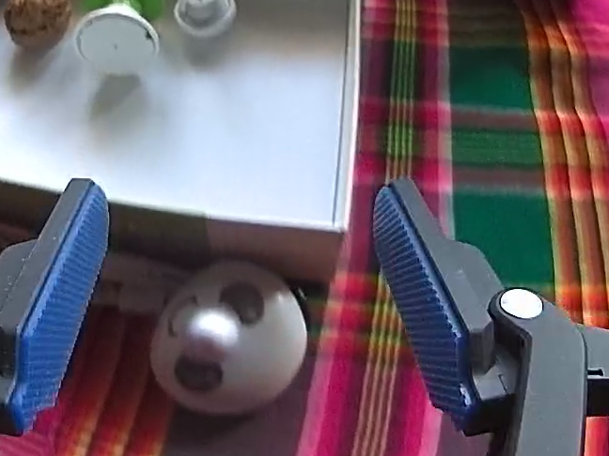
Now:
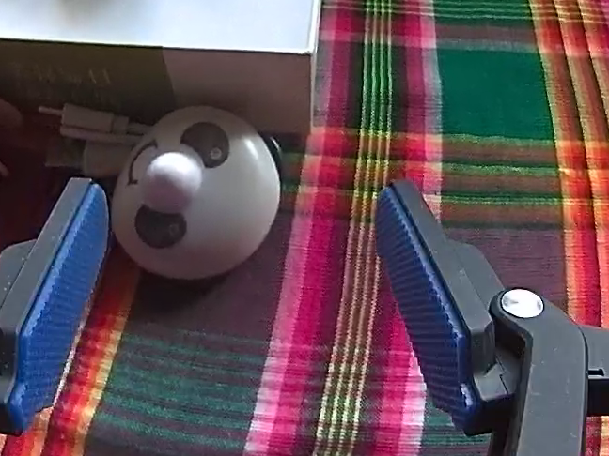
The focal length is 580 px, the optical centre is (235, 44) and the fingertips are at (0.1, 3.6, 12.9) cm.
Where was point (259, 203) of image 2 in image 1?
[289, 354]
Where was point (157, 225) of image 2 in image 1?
[196, 374]
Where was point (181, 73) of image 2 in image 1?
[221, 237]
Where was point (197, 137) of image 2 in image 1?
[235, 297]
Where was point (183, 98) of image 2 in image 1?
[221, 254]
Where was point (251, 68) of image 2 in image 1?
[287, 238]
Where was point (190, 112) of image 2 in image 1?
[227, 268]
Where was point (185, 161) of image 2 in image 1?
[224, 322]
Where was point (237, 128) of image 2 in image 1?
[271, 286]
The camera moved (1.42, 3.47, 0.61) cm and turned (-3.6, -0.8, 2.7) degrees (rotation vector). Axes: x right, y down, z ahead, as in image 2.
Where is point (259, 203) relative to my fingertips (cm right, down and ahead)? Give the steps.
In image 1: (289, 354)
Lens distortion: too large to triangulate
Estimated depth: about 13.6 cm
Right of the camera: about 0.6 cm
Down from the camera: about 3.9 cm
Offset = (right, down, depth) - fingertips = (0.6, 3.9, 13.6) - (0.1, 3.6, 12.9) = (0.5, 0.3, 0.7) cm
Would the fingertips close on that exact spot? maybe
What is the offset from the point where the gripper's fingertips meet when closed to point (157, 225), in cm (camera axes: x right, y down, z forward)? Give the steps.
In image 1: (196, 374)
Lens distortion: too large to triangulate
Estimated depth: about 13.2 cm
Right of the camera: about -1.9 cm
Down from the camera: about 4.3 cm
Offset = (right, down, depth) - fingertips = (-1.9, 4.3, 13.2) - (0.1, 3.6, 12.9) = (-2.0, 0.7, 0.3) cm
Would the fingertips close on that exact spot? yes
